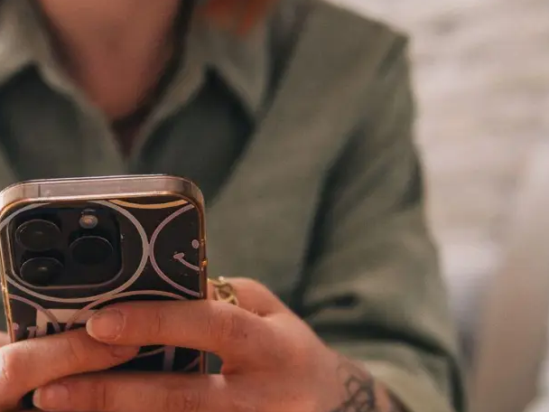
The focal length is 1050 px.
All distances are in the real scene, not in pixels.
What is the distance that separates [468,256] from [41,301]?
1.02m

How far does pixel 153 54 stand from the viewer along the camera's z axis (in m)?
0.92

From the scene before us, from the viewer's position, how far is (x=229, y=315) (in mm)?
540

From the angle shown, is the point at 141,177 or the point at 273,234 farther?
the point at 273,234

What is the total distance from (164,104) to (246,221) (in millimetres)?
117

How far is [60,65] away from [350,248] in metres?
0.29

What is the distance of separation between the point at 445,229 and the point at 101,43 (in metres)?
1.26

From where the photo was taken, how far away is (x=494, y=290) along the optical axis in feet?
4.53

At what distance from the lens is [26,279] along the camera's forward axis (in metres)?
0.49

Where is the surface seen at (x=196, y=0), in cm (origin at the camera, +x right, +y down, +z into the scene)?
(-7, -18, 93)

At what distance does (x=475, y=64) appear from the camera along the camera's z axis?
1.96 metres

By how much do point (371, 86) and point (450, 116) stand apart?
1155mm

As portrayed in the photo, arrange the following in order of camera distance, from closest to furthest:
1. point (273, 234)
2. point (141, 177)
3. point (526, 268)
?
point (141, 177) < point (273, 234) < point (526, 268)

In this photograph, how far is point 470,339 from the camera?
4.55 ft

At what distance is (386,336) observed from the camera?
0.79 metres

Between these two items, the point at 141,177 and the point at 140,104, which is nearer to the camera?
the point at 141,177

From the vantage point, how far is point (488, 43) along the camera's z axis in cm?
194

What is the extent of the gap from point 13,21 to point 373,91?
299 millimetres

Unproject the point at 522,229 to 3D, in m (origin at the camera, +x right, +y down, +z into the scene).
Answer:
(0.31, 0.03, 1.39)

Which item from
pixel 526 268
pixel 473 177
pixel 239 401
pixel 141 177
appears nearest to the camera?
pixel 141 177

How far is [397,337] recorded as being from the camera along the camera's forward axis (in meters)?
0.79

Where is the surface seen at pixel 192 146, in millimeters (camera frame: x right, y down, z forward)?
(-67, -48, 861)

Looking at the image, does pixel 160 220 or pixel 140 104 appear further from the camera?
pixel 140 104
